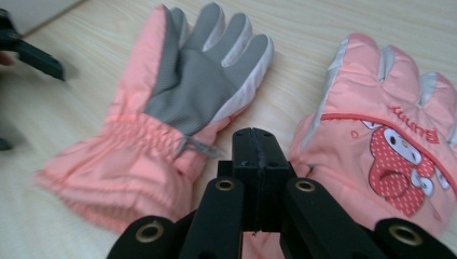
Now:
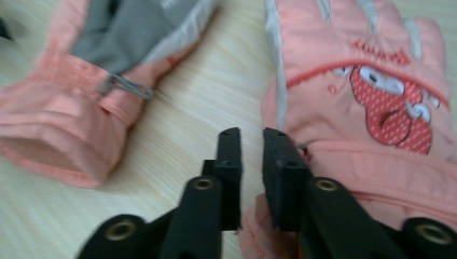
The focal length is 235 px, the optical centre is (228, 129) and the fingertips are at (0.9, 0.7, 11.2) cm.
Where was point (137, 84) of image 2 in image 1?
[206, 145]
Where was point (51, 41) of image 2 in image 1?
[123, 97]
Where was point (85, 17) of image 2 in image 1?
[156, 77]
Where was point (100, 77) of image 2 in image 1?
[176, 139]
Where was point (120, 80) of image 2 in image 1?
[193, 142]
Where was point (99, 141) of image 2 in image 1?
[179, 205]
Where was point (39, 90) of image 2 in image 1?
[120, 151]
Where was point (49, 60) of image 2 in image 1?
[123, 118]
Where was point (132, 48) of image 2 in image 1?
[202, 109]
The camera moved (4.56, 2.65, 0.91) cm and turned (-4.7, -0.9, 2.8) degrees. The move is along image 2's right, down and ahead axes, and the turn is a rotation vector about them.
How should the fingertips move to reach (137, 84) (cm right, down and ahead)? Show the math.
Same point in image 1: (206, 145)
Lens distortion: small
Corrected for the turn = (206, 145) rotated by (4.7, 0.9, -2.8) degrees = (210, 127)
Shift in x = 210 - 137 = 73 px
Pixels from centre = 210 - 228 = -18 px
Depth = (focal length * move right - pixels from centre * move ahead) / shift = (235 * 4.56 - (-18) * 0.91) / 73 = (1071.6 - (-16.38)) / 73 = 1087.98 / 73 = 14.9 cm
Right of the camera = (x - centre x) * depth / focal length = (137 - 228) * 14.9 / 235 = -5.8 cm
Down from the camera = (y - centre y) * depth / focal length = (84 - 129) * 14.9 / 235 = -2.9 cm
Offset = (right, down, depth) - fingertips = (-5.8, -2.9, 14.9) - (0.9, 0.7, 11.2) = (-6.7, -3.6, 3.7) cm
Between the fingers? no
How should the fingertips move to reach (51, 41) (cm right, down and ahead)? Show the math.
Same point in image 1: (123, 97)
Lens distortion: small
Corrected for the turn = (123, 97) rotated by (4.7, 0.9, -2.8) degrees = (124, 83)
Shift in x = 124 - 51 = 73 px
Pixels from centre = 124 - 228 = -104 px
Depth = (focal length * move right - pixels from centre * move ahead) / shift = (235 * 4.56 - (-104) * 0.91) / 73 = (1071.6 - (-94.64)) / 73 = 1166.24 / 73 = 16.0 cm
Right of the camera = (x - centre x) * depth / focal length = (51 - 228) * 16.0 / 235 = -12.1 cm
Down from the camera = (y - centre y) * depth / focal length = (41 - 129) * 16.0 / 235 = -6.0 cm
Offset = (right, down, depth) - fingertips = (-12.1, -6.0, 16.0) - (0.9, 0.7, 11.2) = (-13.0, -6.7, 4.8) cm
Between the fingers? no
